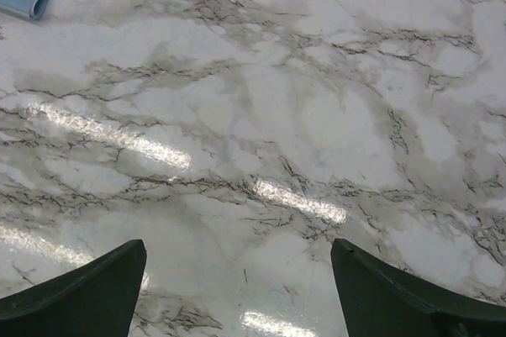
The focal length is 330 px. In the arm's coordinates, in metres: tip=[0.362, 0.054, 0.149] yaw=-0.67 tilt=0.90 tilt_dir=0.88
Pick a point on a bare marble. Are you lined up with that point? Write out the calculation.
Bare marble: pixel (234, 134)
Going straight down, the gripper lands at: (238, 230)
Offset right in the image ≈ -0.003 m
Offset up in the image ≈ 0.082 m
Image right, in the arm's axes = (cos(yaw), sin(yaw)) = (cos(-0.67), sin(-0.67)) = (0.784, -0.621)
Image up, in the arm's axes = (-sin(yaw), cos(yaw)) = (0.621, 0.784)
Move = offset right · image right + offset up · image up = -0.003 · (0.784, -0.621) + 0.082 · (0.621, 0.784) = (0.049, 0.066) m
Goal = tip + move = (0.362, 0.054) + (0.049, 0.066) = (0.411, 0.120) m
Distance to move = √(0.049² + 0.066²) = 0.082 m
Lined up (within 0.02 m)? 0.082 ≥ 0.02, so no
